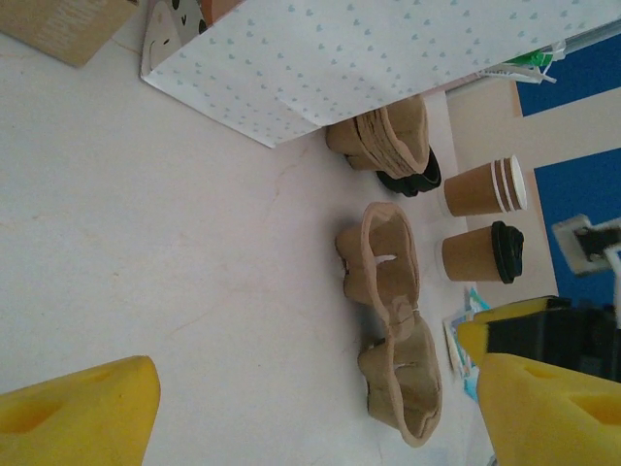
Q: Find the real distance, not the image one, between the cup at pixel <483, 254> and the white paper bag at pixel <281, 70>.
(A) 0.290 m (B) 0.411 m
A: B
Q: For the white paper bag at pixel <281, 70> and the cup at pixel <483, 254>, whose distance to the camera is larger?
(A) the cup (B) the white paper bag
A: A
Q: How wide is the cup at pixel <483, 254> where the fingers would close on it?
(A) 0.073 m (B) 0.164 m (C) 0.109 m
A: A
